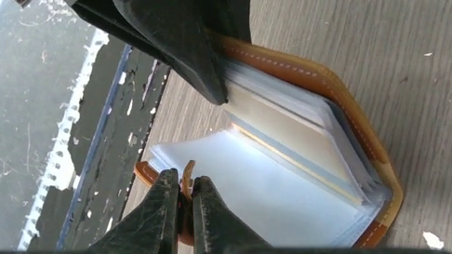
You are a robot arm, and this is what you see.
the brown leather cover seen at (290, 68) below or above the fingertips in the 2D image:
above
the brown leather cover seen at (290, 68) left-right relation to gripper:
right
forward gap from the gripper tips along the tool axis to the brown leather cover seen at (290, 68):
0.7 in
